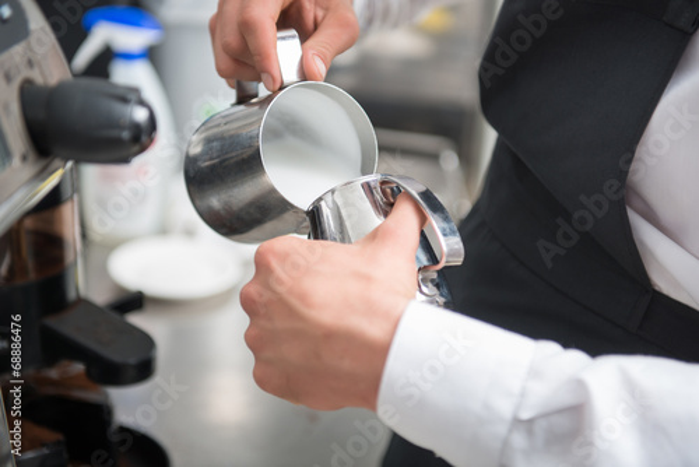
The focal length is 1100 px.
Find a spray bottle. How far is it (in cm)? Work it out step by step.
Position in the image: (153, 168)
Edge pixels: (122, 6), (130, 238)
Apparent span = sqrt((130 - 122)^2 + (238 - 6)^2) = 232 px
Real span ≈ 26.2 cm
Distance = focal length * real span / apparent span = 1100 * 26.2 / 232 = 124.2 cm
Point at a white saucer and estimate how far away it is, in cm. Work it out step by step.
Position in the image: (174, 267)
Edge pixels: (106, 263), (241, 273)
Apparent span = sqrt((241 - 106)^2 + (273 - 263)^2) = 135 px
Real span ≈ 14.9 cm
Distance = focal length * real span / apparent span = 1100 * 14.9 / 135 = 121.4 cm
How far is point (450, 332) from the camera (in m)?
0.734
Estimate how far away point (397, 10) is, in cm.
115.9
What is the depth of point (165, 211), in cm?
129.6
